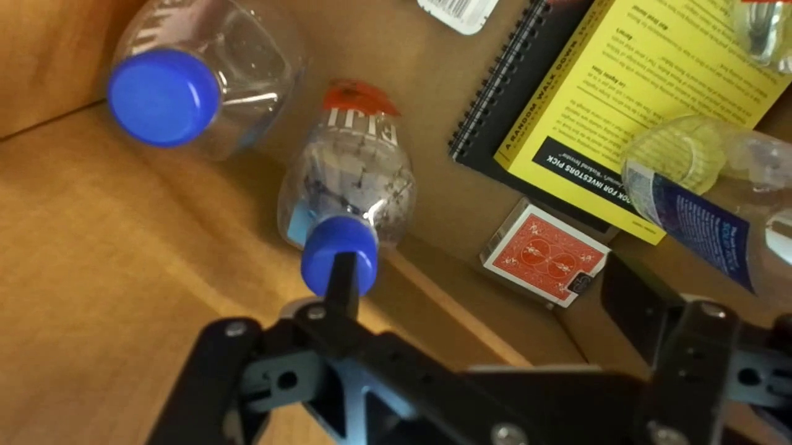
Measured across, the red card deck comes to 66 mm.
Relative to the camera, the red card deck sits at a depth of 373 mm.
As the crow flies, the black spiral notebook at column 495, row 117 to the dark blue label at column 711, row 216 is 153 mm.
